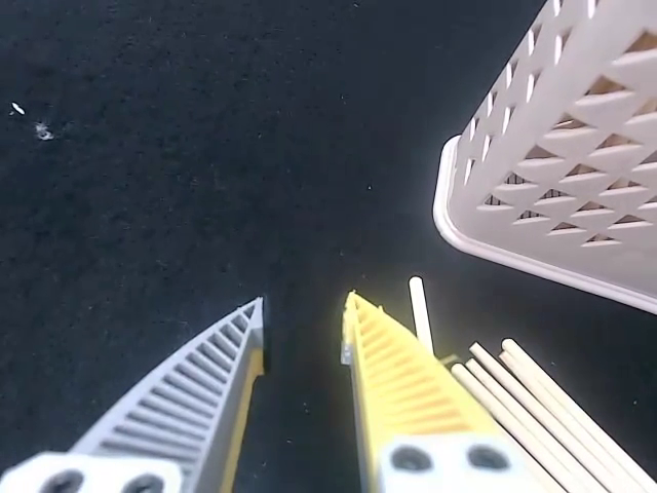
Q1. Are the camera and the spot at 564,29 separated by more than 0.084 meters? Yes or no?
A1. Yes.

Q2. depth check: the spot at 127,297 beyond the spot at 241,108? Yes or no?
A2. No.

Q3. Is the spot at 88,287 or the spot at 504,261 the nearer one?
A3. The spot at 88,287.

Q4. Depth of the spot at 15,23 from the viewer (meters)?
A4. 0.231 meters.

